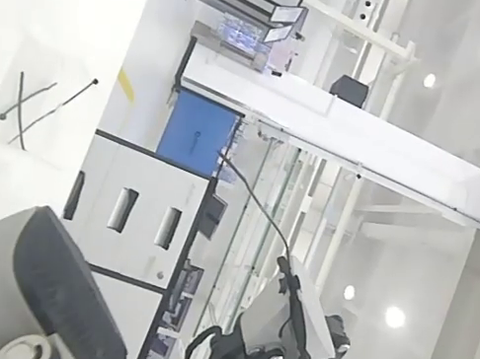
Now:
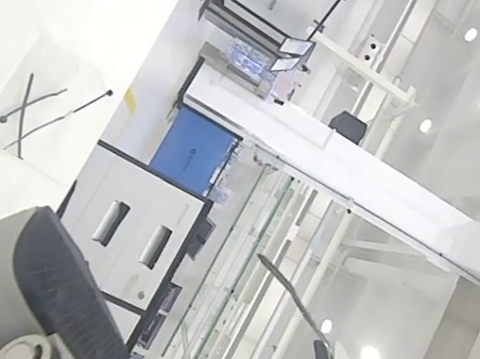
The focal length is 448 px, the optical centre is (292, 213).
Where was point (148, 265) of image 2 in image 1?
[163, 246]
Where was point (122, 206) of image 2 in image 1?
[131, 192]
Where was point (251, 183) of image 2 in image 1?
[259, 159]
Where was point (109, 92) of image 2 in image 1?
[94, 81]
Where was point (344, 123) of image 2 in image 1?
[345, 88]
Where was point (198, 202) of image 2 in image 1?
[203, 181]
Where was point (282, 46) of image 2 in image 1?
[273, 16]
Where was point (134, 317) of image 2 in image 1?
[156, 296]
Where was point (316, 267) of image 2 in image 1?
[332, 235]
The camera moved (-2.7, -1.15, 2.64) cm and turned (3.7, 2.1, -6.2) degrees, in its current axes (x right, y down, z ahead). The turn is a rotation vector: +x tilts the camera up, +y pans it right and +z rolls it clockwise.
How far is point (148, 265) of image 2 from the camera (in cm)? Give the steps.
Same point in image 1: (163, 246)
Lens distortion: small
Corrected for the turn = (163, 246) rotated by (-3.7, -2.1, 6.2) degrees = (140, 260)
Disparity in x = 140 − 148 = -8 px, too small to triangulate
Depth ≈ 109.7 cm
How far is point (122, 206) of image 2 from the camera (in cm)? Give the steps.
Same point in image 1: (131, 192)
Lens distortion: small
Corrected for the turn = (131, 192) rotated by (-3.7, -2.1, 6.2) degrees = (114, 202)
Disparity in x = 114 − 122 = -8 px, too small to triangulate
Depth ≈ 107.3 cm
